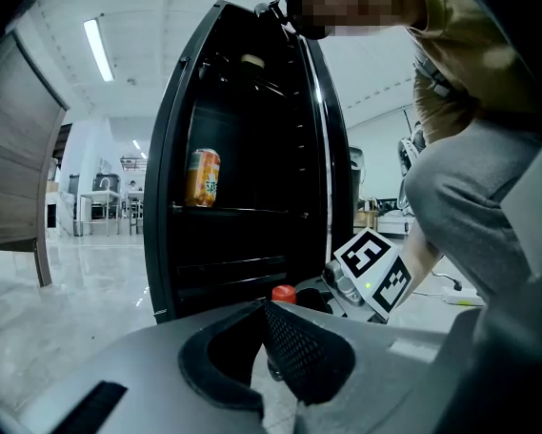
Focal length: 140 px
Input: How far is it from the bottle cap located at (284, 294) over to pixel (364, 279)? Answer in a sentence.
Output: Taking depth into account, the bottle cap located at (284, 294) and pixel (364, 279) are 9.4 centimeters apart.
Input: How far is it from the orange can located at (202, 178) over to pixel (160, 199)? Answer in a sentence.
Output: Taking depth into account, the orange can located at (202, 178) and pixel (160, 199) are 9.7 centimeters apart.
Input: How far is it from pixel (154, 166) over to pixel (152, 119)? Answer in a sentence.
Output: Taking depth into account, pixel (154, 166) and pixel (152, 119) are 419.4 centimeters apart.
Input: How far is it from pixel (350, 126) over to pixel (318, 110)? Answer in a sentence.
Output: Taking depth into account, pixel (350, 126) and pixel (318, 110) are 365.1 centimeters apart.
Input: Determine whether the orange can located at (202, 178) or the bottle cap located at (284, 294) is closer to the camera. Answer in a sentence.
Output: When the orange can located at (202, 178) and the bottle cap located at (284, 294) are compared by distance to the camera, the closer is the bottle cap.
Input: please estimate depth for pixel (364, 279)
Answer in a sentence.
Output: Pixel (364, 279) lies at roughly 13.5 centimeters from the camera.
